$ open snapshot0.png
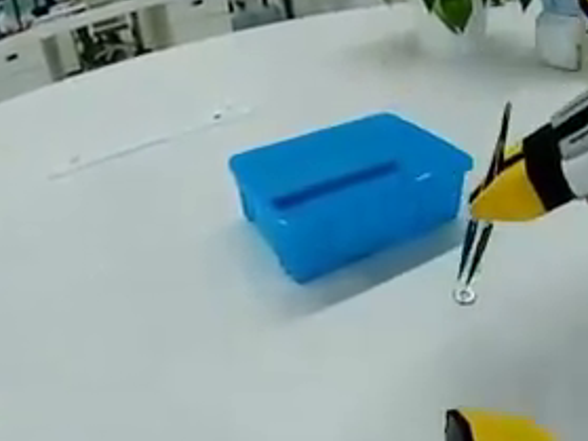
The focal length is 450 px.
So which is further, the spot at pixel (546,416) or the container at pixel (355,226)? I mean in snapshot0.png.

the container at pixel (355,226)

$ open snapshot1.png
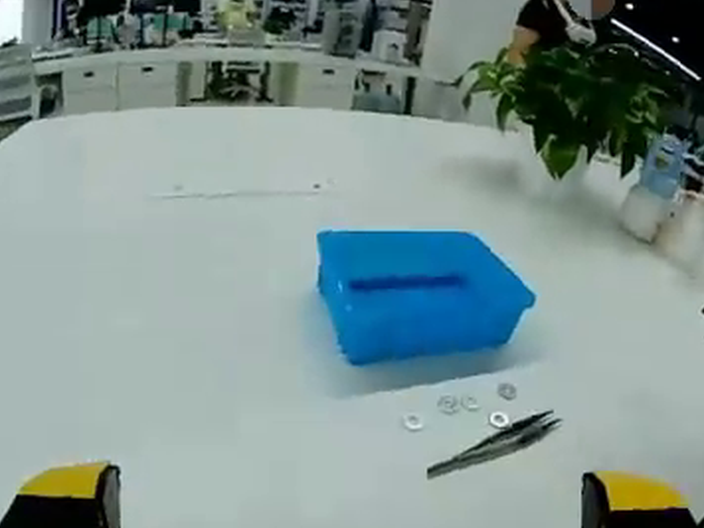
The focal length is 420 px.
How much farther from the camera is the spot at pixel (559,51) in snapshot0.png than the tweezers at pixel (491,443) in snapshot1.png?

0.378 m

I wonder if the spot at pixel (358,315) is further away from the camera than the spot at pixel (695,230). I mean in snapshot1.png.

no

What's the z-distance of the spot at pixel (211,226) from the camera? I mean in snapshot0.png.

0.382 m

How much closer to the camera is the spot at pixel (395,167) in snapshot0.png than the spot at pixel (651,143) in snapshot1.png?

0.185 m

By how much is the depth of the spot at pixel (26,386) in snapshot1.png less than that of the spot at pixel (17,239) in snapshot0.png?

0.157 m

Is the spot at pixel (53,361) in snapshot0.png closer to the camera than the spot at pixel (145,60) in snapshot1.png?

yes

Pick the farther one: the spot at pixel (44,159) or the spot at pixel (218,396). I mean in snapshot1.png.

the spot at pixel (44,159)

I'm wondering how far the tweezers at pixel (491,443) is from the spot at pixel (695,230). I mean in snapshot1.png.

0.617 m

